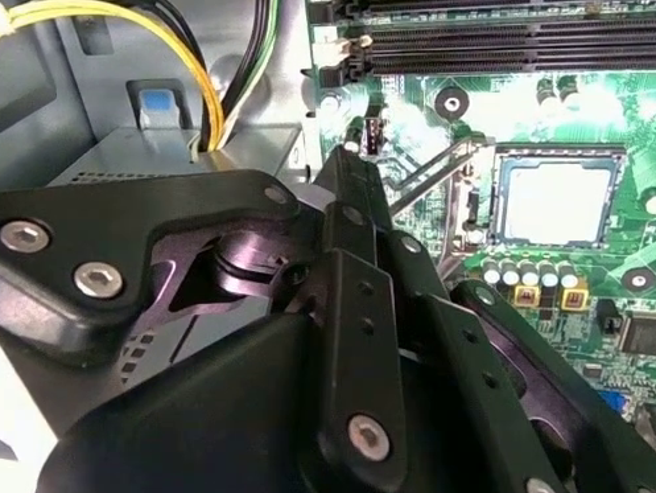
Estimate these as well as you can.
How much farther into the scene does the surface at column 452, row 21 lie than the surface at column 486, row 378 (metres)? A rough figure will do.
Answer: Roughly 0.08 metres.
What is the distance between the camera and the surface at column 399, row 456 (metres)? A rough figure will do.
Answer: Its depth is about 0.06 metres.
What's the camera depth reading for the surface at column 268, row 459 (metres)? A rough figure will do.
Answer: That's 0.06 metres.
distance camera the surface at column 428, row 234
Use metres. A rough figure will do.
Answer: The surface at column 428, row 234 sits about 0.22 metres away.
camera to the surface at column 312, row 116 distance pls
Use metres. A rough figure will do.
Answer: Roughly 0.21 metres from the viewpoint.
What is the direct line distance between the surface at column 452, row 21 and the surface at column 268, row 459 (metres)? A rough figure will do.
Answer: Roughly 0.15 metres in a straight line.
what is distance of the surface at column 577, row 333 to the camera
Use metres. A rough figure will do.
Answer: Approximately 0.24 metres.
